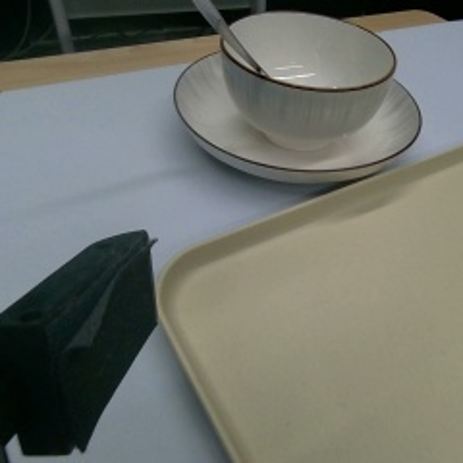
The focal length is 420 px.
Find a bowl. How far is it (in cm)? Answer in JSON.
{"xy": [311, 101], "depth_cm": 23.9}
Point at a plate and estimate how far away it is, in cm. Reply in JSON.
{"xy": [245, 139], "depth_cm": 30.9}
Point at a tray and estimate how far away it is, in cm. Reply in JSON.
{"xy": [359, 355], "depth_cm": 20.1}
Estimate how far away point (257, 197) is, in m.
0.275
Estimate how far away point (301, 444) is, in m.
0.171
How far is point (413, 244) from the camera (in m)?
0.257
